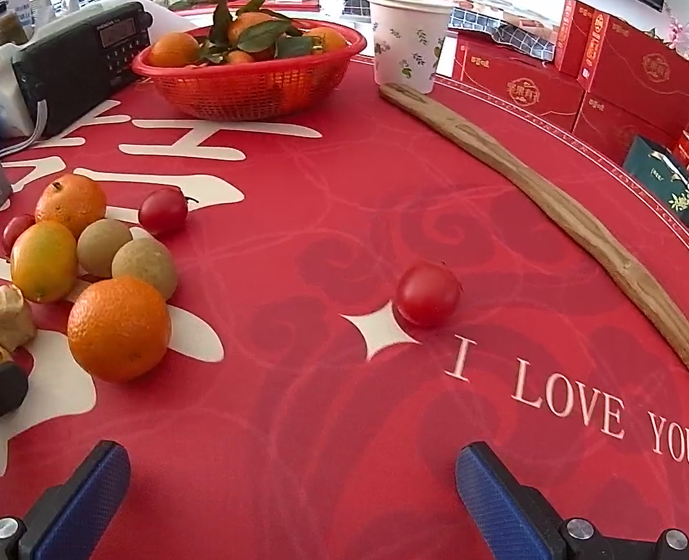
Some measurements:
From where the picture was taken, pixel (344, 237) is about 18 centimetres away.
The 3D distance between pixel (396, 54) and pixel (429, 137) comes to 9 centimetres.
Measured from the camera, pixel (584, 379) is 14 centimetres away.
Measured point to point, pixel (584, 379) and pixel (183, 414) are 15 centimetres apart.
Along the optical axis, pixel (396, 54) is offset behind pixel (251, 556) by 19 centimetres.
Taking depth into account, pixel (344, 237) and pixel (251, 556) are 13 centimetres apart.
